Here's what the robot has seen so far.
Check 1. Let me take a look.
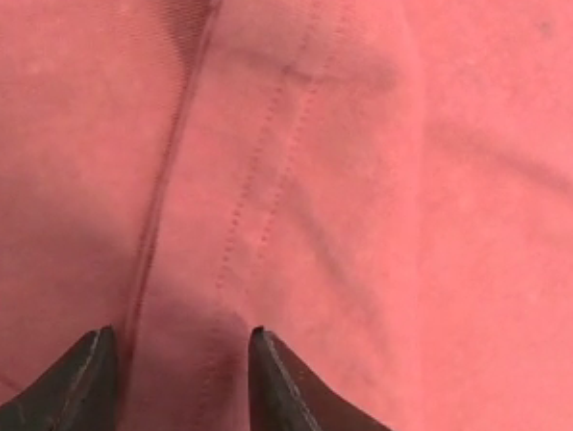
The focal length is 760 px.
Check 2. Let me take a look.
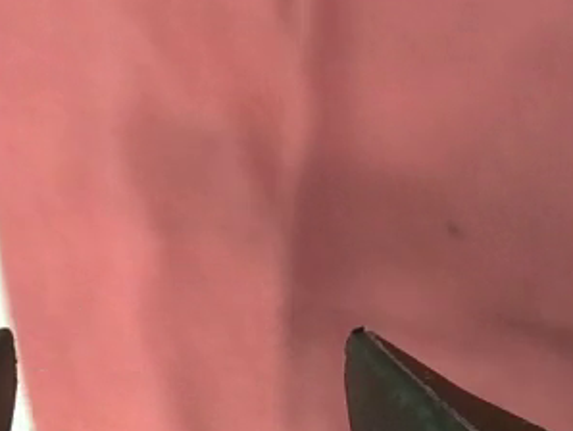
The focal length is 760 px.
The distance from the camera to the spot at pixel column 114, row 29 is 204 mm.
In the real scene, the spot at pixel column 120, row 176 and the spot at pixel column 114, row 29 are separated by 41 mm, point to point.
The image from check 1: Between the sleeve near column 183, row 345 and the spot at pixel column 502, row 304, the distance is 79 mm.
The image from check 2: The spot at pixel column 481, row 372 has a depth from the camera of 182 mm.
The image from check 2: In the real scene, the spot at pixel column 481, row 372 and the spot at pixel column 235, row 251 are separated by 69 mm, point to point.
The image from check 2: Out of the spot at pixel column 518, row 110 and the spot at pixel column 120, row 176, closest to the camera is the spot at pixel column 518, row 110.
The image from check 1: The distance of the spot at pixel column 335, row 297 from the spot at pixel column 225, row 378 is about 29 mm.
